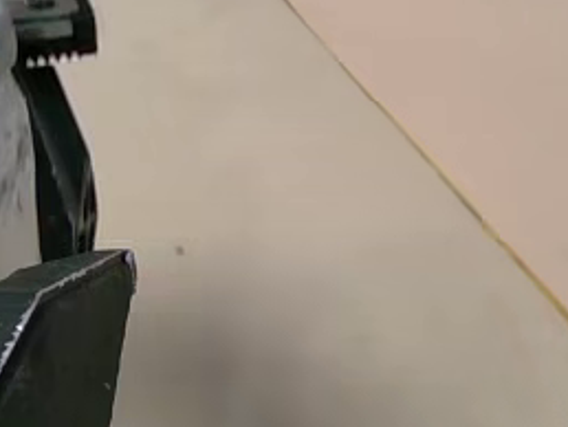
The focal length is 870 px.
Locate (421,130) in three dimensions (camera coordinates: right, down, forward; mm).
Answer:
(84, -50, 524)

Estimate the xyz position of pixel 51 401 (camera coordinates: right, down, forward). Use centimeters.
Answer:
(-2.0, 1.6, 7.6)

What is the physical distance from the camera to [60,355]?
78mm

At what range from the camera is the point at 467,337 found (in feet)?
1.24

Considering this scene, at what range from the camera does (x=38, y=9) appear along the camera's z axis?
202 millimetres

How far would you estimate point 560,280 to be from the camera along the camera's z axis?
412mm

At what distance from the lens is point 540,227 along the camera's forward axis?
44.6 centimetres

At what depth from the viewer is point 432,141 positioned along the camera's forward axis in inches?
20.16

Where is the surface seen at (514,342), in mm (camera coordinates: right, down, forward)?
(101, 56, 377)

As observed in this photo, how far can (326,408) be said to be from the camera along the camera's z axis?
1.118 ft

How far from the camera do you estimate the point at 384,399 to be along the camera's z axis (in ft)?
1.14

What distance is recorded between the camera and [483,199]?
465 mm
